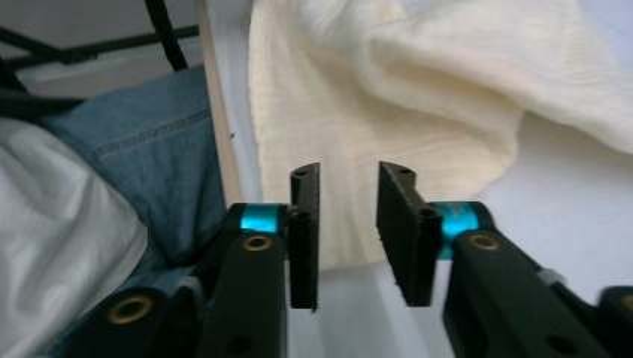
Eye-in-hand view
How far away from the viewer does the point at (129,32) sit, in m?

1.298m

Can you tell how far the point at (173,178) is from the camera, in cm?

30.2cm

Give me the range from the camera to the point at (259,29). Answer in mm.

208mm

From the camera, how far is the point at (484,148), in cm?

16.4cm

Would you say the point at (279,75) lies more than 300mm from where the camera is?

no

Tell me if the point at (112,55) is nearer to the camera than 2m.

yes

